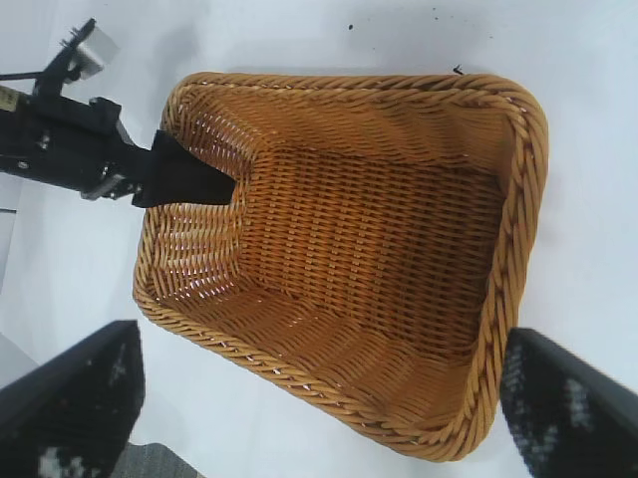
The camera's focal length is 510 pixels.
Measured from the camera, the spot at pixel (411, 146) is 32.3 cm away.
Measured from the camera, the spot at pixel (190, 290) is 40.6 cm away.
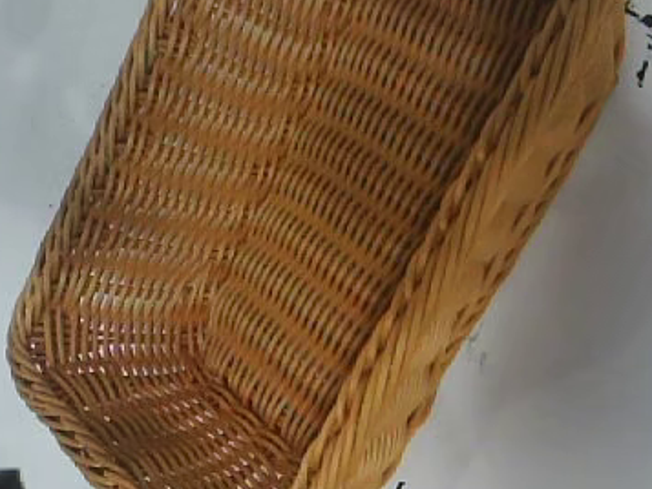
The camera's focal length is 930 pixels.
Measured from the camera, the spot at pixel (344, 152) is 41.0 cm away.
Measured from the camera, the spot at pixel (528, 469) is 33.9 cm away.
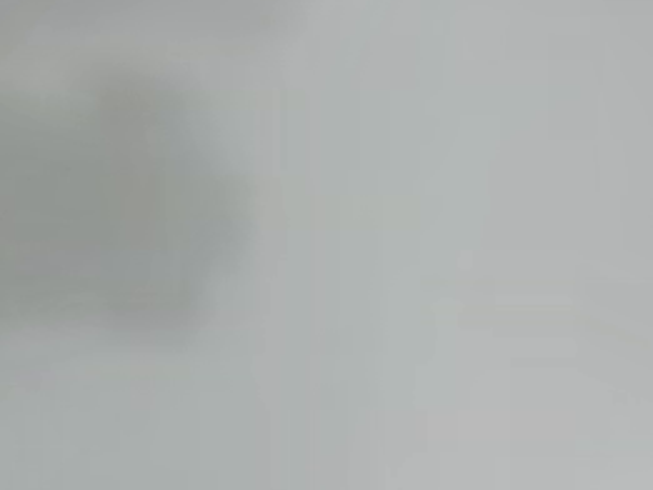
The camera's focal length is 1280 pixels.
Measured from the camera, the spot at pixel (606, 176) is 31.5 cm away.
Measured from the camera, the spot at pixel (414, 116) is 31.4 cm away.
